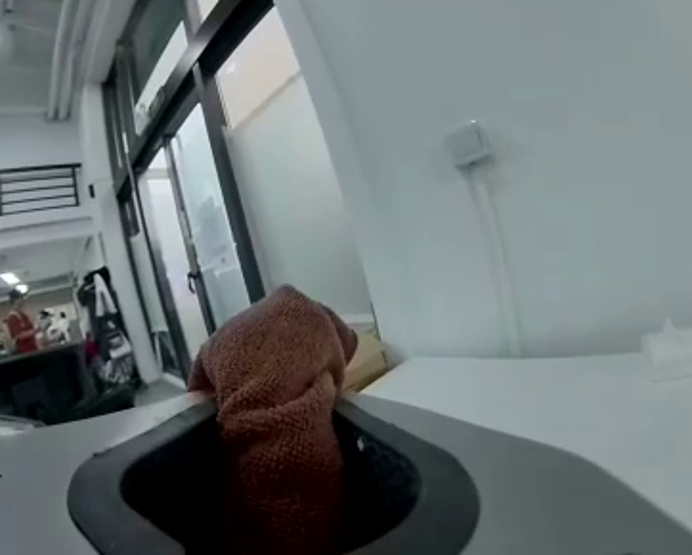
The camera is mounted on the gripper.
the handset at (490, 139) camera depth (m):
no handset in this image
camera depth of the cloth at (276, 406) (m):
0.08
